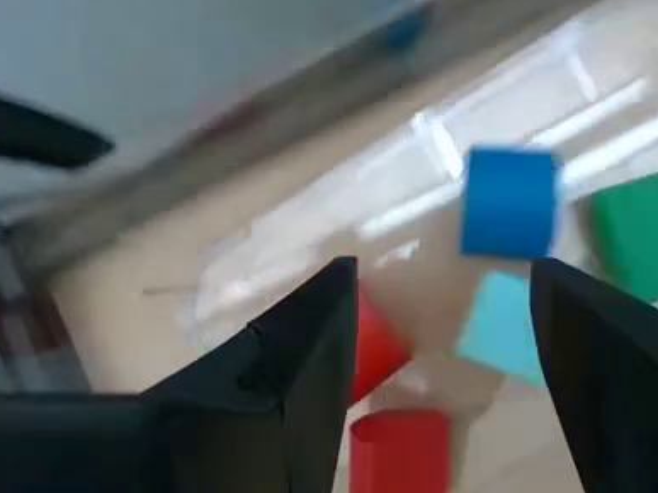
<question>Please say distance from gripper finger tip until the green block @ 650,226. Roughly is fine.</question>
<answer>4in</answer>
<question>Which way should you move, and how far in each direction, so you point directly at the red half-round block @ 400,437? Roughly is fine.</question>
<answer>left: 0in, down: 3in</answer>
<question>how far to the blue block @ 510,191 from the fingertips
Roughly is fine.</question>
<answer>3in</answer>
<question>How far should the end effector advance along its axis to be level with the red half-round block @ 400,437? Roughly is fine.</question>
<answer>2in</answer>
